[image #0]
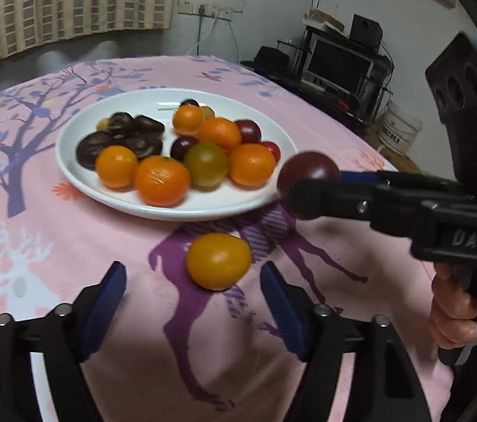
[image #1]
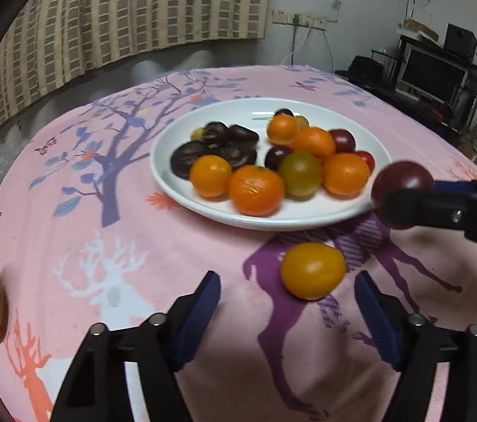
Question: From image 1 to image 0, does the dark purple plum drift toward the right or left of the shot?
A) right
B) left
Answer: B) left

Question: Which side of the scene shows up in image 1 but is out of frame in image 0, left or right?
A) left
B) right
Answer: A) left

